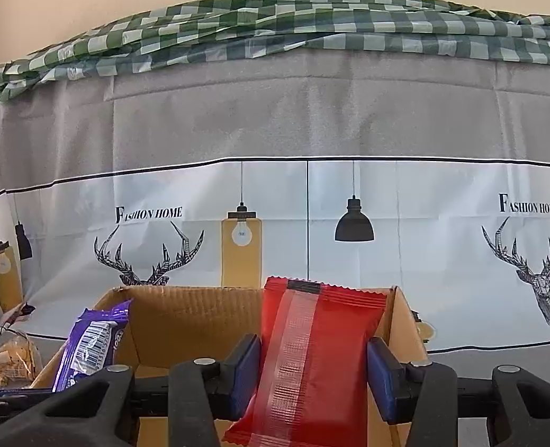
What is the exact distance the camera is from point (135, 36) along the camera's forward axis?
55.6cm

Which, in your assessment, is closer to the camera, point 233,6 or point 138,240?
point 138,240

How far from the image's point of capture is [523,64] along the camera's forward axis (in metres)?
0.544

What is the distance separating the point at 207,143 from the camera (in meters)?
0.595

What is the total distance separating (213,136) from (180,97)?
87mm

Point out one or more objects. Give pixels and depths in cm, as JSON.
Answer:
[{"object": "deer-print cloth", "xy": [371, 215], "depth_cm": 57.5}, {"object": "red snack packet", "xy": [318, 358], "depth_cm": 13.0}, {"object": "purple bar", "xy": [93, 347], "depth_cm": 18.0}]

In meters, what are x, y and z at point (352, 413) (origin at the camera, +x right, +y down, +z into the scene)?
(0.025, 0.062, 0.118)

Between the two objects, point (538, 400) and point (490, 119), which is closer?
point (538, 400)

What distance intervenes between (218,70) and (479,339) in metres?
0.541

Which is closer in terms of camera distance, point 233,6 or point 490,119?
point 490,119

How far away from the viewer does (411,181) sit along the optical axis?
567mm

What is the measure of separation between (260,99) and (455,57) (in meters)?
0.322

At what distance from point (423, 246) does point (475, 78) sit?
294 mm

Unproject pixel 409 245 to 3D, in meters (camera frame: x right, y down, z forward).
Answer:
(0.198, 0.031, 0.560)

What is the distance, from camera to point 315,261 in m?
0.578

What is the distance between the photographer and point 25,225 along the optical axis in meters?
0.613

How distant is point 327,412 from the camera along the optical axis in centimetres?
11.8

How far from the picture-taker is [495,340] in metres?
0.440
